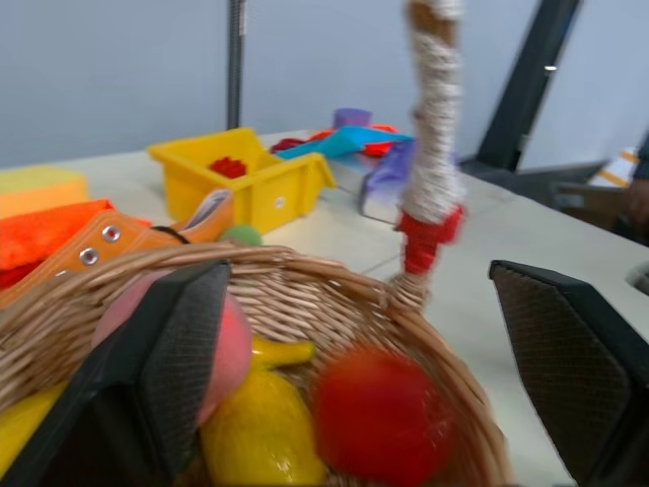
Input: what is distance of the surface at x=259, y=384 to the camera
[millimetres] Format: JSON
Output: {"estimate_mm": 190}
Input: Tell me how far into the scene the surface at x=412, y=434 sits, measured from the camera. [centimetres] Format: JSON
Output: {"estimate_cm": 16.4}
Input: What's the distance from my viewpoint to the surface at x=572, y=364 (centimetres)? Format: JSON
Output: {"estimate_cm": 7.0}
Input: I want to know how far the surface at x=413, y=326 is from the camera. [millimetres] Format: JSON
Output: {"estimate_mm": 188}
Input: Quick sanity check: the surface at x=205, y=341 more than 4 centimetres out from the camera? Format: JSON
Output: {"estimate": true}
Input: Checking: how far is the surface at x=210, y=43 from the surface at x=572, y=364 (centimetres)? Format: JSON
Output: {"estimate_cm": 88.2}
